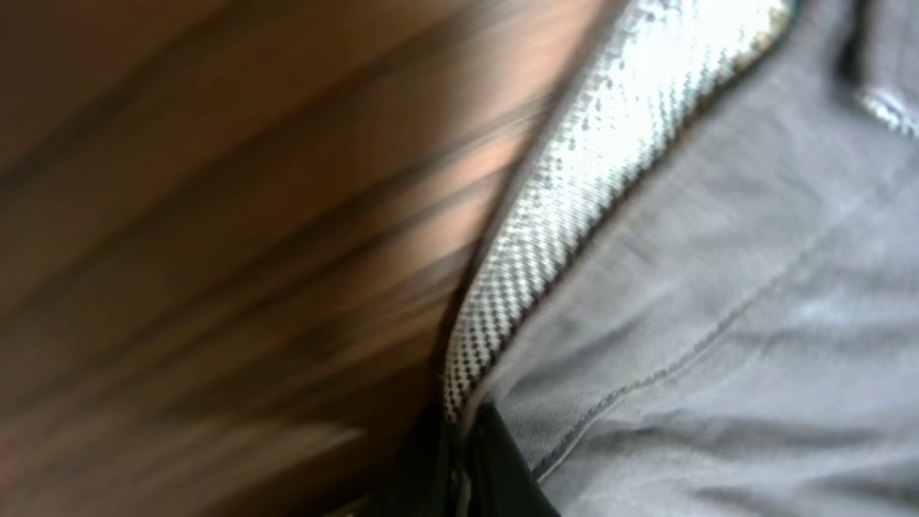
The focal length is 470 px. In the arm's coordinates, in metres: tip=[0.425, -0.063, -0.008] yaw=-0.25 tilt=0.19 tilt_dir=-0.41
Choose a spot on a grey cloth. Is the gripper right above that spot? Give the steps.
Grey cloth: at (700, 385)
Going straight down, the gripper lands at: (454, 417)
Offset right in the picture ≈ 0.057 m
Offset up in the picture ≈ 0.000 m
Picture right, in the arm's axes = (cos(yaw), sin(yaw)) = (cos(-0.25), sin(-0.25)) = (0.969, -0.247)
Picture up, in the arm's axes = (-sin(yaw), cos(yaw)) = (0.247, 0.969)
Move = offset right * picture right + offset up * picture up = 0.057 * (0.969, -0.247) + 0.000 * (0.247, 0.969) = (0.055, -0.014) m
Target = tip + move = (0.425, -0.063) + (0.055, -0.014) = (0.480, -0.077) m
Distance to move = sqrt(0.055^2 + (-0.014)^2) = 0.057 m
Lined up (within 0.02 m)? 0.057 >= 0.02, so no
